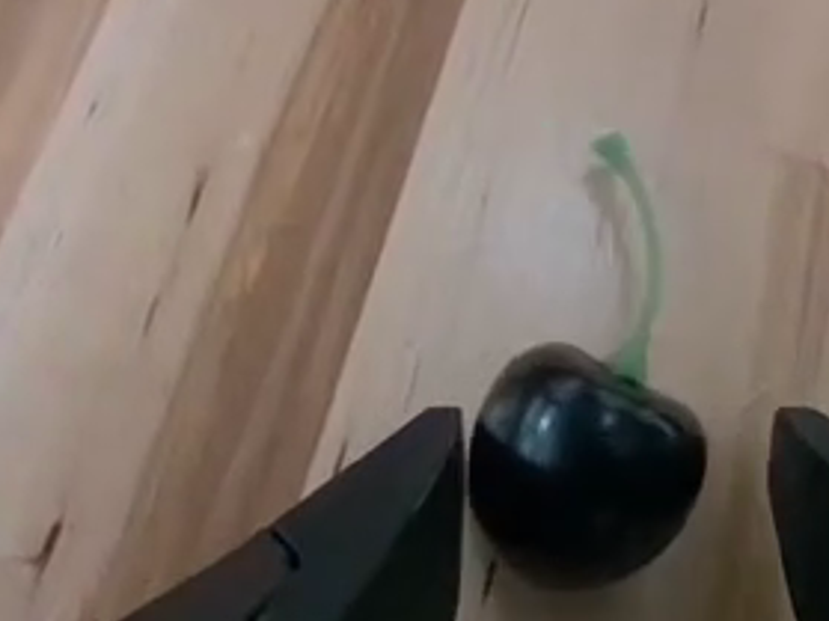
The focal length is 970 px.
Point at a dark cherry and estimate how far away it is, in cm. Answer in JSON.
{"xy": [589, 444], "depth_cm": 10.0}
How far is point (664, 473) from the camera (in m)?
0.10
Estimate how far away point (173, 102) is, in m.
0.12
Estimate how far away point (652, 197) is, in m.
0.13
